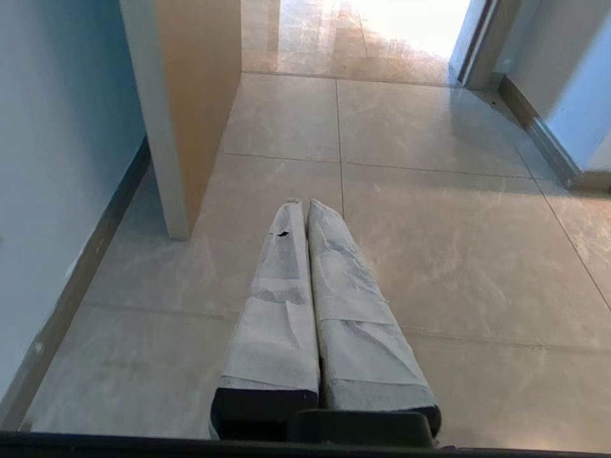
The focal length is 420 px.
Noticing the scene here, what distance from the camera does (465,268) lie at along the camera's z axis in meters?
1.09

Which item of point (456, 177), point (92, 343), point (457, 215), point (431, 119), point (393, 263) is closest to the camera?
point (92, 343)

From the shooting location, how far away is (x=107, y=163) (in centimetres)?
101.3

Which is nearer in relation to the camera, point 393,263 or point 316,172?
point 393,263

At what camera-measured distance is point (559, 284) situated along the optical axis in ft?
3.56

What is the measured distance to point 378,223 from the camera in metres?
1.18

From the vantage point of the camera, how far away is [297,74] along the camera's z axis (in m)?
1.82

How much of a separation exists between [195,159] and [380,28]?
1.71 m

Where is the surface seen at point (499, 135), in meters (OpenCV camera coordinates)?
(0.705, -0.342, 1.590)

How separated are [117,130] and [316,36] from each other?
56.46 inches

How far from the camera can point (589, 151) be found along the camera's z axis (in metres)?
1.32

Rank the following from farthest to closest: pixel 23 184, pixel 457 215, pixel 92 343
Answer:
1. pixel 457 215
2. pixel 92 343
3. pixel 23 184

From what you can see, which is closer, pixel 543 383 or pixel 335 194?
pixel 543 383

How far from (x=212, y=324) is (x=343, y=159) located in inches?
29.06

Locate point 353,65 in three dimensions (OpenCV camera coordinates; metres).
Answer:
(0.214, -0.750, 1.935)

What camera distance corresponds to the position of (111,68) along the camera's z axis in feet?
3.30

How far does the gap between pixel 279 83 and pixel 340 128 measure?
1.310 feet

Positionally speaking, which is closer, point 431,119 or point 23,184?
point 23,184

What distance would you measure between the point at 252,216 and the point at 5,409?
704 millimetres

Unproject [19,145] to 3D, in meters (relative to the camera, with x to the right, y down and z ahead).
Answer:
(-0.492, -0.144, 0.665)

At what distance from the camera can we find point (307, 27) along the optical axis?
7.358 feet

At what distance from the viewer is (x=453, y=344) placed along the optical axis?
3.036 feet

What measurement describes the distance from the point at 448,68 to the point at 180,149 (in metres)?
1.55
